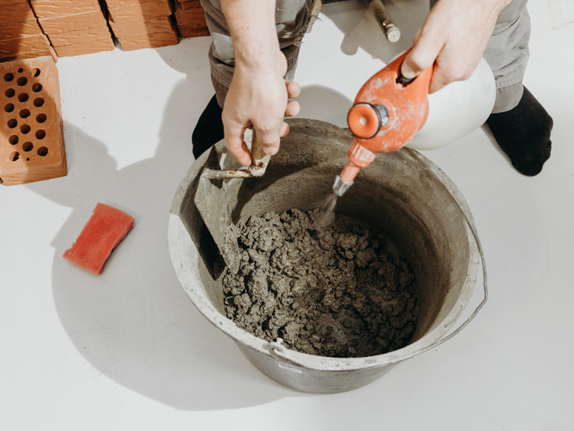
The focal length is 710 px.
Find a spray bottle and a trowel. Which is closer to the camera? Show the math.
Spray bottle: pixel (412, 114), depth ≈ 67.6 cm
Trowel: pixel (218, 202), depth ≈ 83.6 cm
Comparison: 67.6 < 83.6
Closer to the camera: spray bottle
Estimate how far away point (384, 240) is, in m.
0.948
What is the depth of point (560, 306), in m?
0.951
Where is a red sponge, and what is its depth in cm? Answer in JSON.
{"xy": [99, 238], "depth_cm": 96.5}
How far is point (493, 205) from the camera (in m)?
1.008
